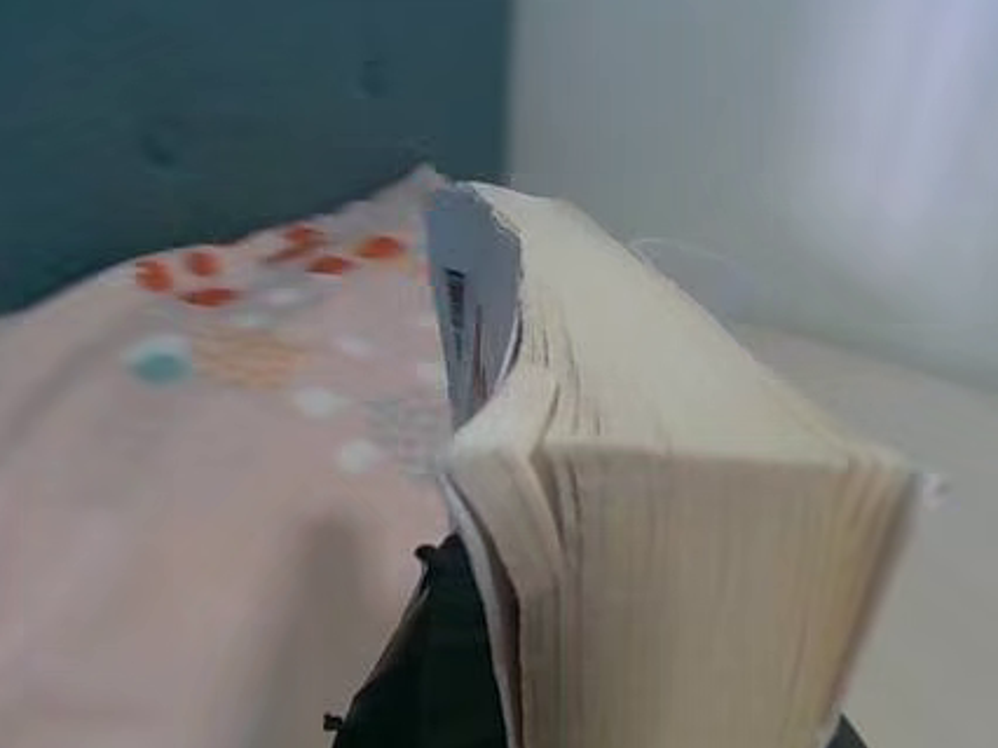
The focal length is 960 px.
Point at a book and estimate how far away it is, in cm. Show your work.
Position in the image: (685, 535)
Edges: (483, 599), (888, 573)
Size in the image = sqrt((888 - 483)^2 + (599 - 573)^2) = 406 px
True size ≈ 2.6 cm
Depth = focal length * true size / size in the image = 960 * 2.6 / 406 = 6.1 cm
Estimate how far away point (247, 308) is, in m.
0.525
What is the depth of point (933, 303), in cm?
82.6
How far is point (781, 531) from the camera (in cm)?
6.1
